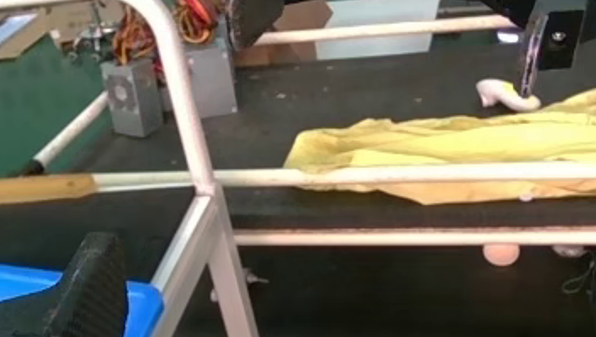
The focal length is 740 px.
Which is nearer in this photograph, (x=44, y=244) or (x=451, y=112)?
(x=44, y=244)

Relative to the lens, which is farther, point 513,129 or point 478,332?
point 478,332

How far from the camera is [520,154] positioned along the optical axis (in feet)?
3.694

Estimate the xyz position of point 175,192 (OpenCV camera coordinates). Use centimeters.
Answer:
(-13.5, 2.7, 81.7)

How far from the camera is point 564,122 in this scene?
3.763 ft

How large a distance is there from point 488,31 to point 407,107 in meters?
0.514

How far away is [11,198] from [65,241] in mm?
147

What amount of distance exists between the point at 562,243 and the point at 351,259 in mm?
629

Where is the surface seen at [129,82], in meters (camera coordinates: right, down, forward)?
(-0.337, -0.171, 1.501)

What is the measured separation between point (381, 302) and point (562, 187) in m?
0.563

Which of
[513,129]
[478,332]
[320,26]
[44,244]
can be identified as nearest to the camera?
[44,244]

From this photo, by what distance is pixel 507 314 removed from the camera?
1488 mm

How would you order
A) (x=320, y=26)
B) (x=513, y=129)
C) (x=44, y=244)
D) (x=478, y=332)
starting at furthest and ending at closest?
(x=320, y=26)
(x=478, y=332)
(x=513, y=129)
(x=44, y=244)

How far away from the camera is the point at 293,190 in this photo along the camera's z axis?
1.222 metres

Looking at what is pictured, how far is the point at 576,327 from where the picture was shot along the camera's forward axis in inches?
56.60

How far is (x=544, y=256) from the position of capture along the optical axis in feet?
5.370

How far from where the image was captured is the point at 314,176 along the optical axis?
3.823 ft

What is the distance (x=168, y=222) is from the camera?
762 mm

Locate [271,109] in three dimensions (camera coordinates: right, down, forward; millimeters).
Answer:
(-55, -123, 1569)

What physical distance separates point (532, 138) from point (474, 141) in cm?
8.9

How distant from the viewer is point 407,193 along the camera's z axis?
114.6cm

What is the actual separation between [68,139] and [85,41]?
4060 mm
